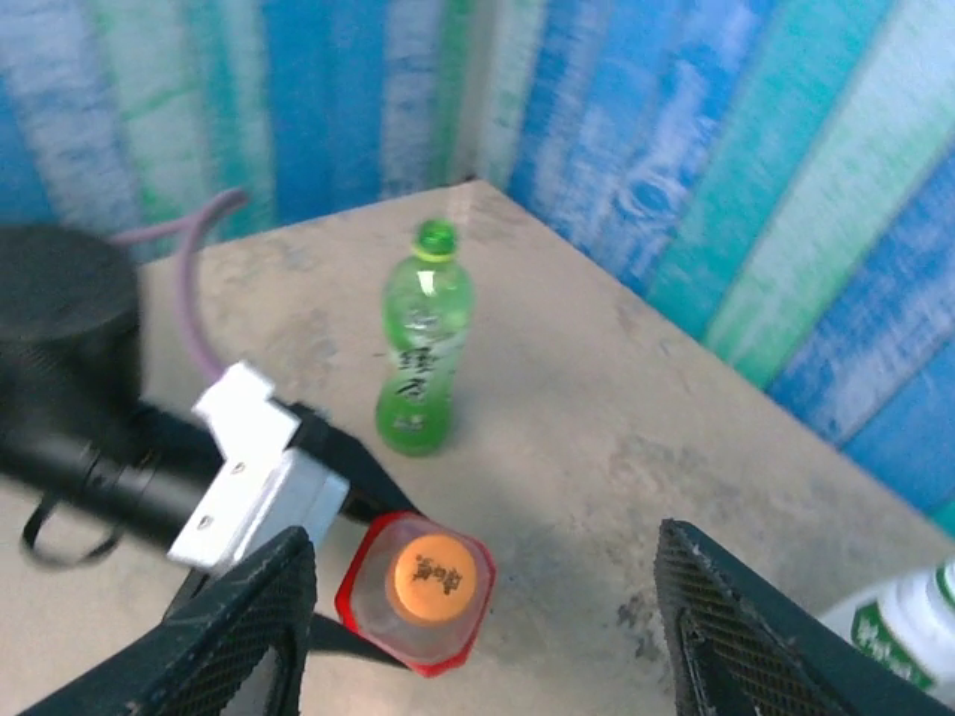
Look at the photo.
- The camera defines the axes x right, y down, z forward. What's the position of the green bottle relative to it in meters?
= -0.034, -0.039, 0.405
